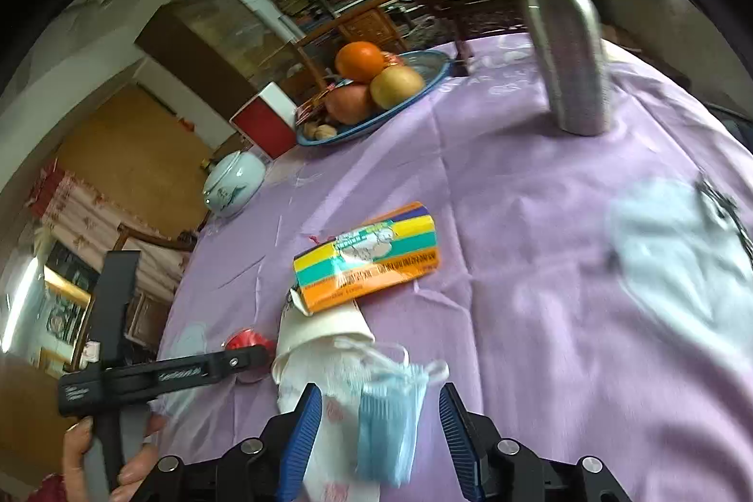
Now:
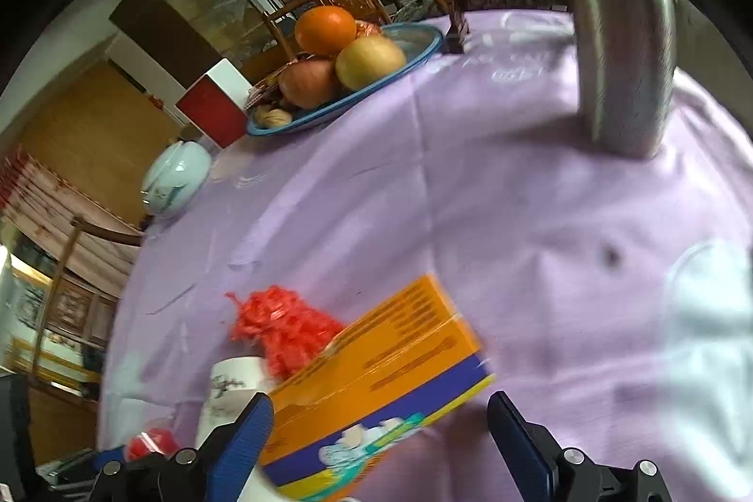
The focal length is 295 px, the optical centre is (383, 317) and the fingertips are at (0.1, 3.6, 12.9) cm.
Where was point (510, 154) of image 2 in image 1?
[499, 143]
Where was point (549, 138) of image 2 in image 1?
[528, 130]
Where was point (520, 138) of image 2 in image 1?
[507, 132]
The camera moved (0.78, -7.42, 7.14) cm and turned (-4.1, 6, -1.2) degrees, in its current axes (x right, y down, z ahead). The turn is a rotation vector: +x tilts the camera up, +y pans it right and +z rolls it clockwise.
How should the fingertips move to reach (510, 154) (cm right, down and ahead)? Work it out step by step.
In image 1: (499, 143)
Lens distortion: too large to triangulate
Estimated depth ≈ 16.5 cm
Right of the camera ≈ 8.6 cm
Down from the camera ≈ -11.1 cm
Offset = (right, down, depth) - fingertips = (8.6, -11.1, 16.5) - (0.1, 3.6, 12.9) = (8.5, -14.7, 3.6) cm
Is that point where the fingertips would close? no
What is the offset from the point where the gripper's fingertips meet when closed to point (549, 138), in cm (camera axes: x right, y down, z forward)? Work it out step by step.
In image 1: (528, 130)
Lens distortion: too large to triangulate
Estimated depth ≈ 15.7 cm
Right of the camera ≈ 11.9 cm
Down from the camera ≈ -12.8 cm
Offset = (right, down, depth) - fingertips = (11.9, -12.8, 15.7) - (0.1, 3.6, 12.9) = (11.8, -16.4, 2.8) cm
Is that point where the fingertips would close? no
